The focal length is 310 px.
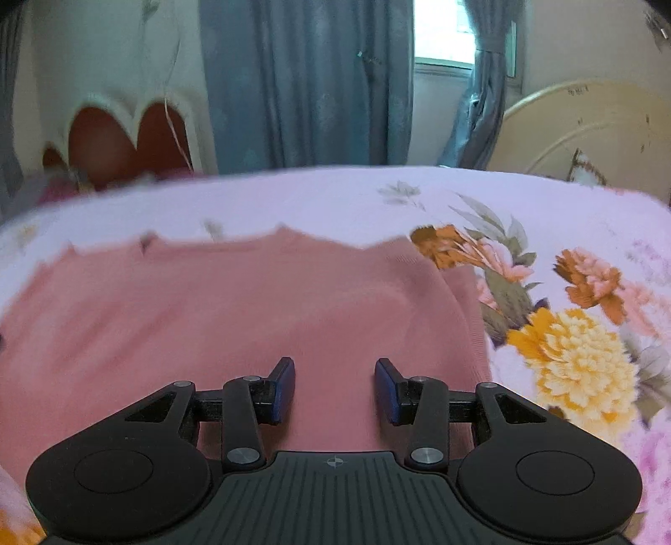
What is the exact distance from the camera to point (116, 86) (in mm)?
1109

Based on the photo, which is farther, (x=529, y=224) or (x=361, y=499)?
(x=529, y=224)

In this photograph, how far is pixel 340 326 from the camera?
0.670 feet

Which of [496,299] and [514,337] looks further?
[496,299]

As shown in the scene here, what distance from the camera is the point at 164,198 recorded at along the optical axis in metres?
0.456

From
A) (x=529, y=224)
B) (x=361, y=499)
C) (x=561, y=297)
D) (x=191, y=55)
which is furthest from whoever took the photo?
(x=191, y=55)

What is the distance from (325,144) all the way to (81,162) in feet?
5.051

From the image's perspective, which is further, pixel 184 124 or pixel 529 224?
pixel 184 124

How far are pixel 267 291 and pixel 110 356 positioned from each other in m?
0.137

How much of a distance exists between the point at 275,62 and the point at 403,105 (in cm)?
53.6

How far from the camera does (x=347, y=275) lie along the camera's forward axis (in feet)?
0.830

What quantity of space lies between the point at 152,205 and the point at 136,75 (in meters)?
1.388

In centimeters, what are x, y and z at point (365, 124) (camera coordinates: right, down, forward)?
(11.5, -64.8, 110.1)

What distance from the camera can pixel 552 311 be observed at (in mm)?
214

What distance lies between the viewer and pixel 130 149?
4.230 ft

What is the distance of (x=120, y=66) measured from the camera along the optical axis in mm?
1039

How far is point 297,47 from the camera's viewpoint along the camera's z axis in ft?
3.124

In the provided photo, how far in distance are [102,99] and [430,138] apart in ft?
5.743

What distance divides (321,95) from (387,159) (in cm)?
37.3

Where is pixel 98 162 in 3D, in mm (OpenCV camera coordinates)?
(-1390, -751, 1323)

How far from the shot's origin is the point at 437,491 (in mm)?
46

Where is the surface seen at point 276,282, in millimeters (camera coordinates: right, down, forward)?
(-49, -6, 250)

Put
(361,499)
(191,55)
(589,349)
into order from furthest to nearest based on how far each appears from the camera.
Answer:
1. (191,55)
2. (589,349)
3. (361,499)
